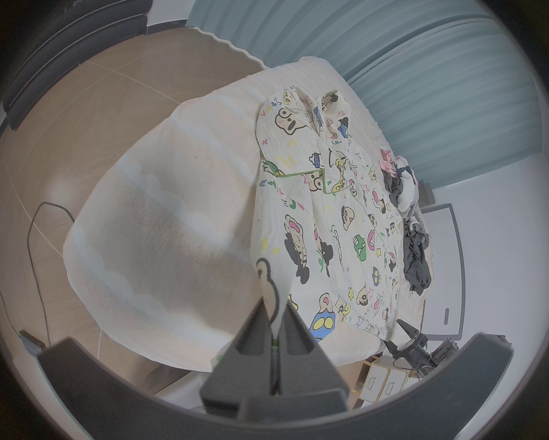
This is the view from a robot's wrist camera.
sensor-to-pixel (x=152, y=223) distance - 0.097 m
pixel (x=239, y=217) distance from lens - 0.137 m
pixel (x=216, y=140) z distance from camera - 0.143 m
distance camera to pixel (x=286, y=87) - 0.268 m
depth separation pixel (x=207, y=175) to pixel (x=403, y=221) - 0.464 m
